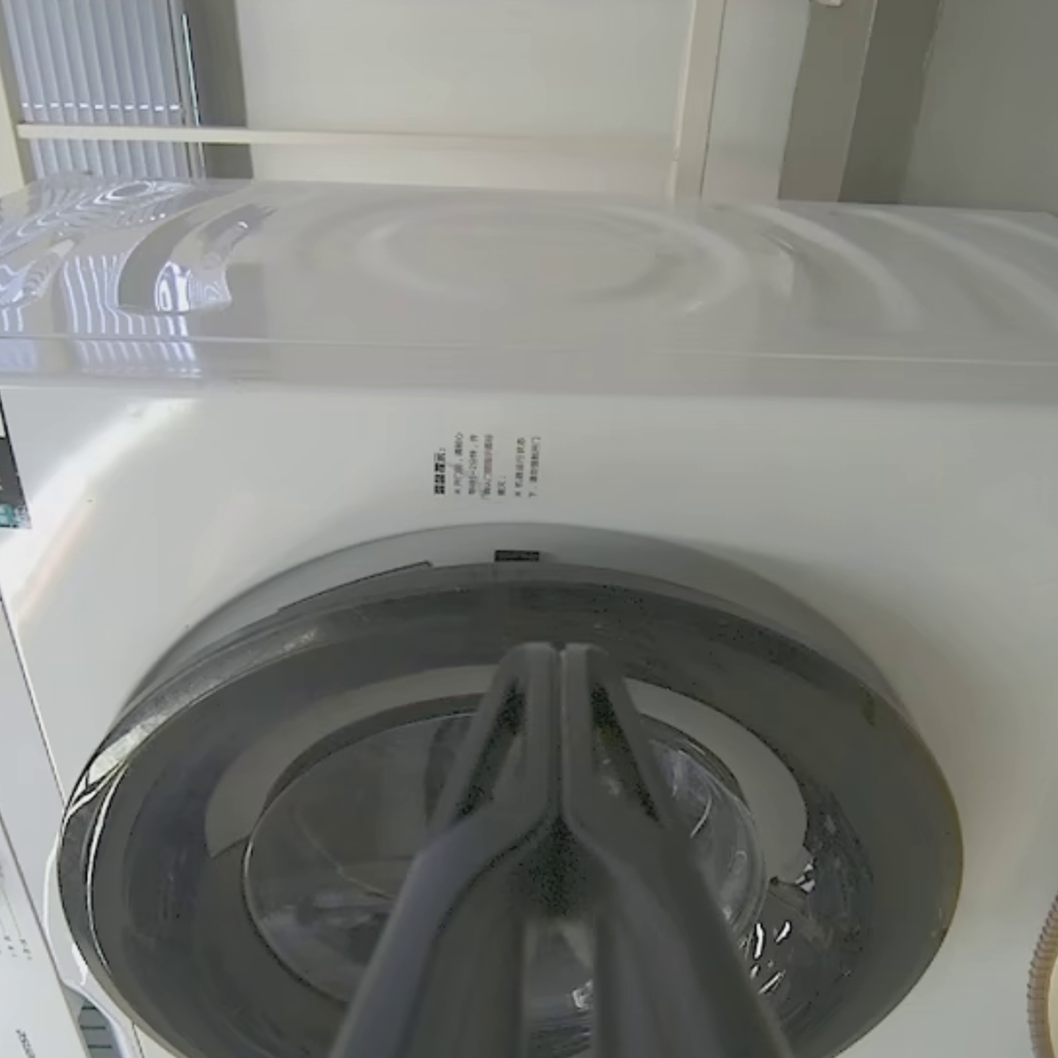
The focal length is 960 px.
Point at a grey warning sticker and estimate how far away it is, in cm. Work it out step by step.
Position in the image: (493, 458)
Endpoints: (433, 463), (542, 467)
Size in the image = √((542 - 433)² + (467 - 463)²) = 109 px
True size ≈ 4.6 cm
Distance = focal length × true size / size in the image = 960 × 4.6 / 109 = 40.5 cm
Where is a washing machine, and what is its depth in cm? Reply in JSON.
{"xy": [189, 454], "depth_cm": 39.7}
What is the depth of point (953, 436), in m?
0.401
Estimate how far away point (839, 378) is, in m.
0.412
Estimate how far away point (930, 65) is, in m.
0.999
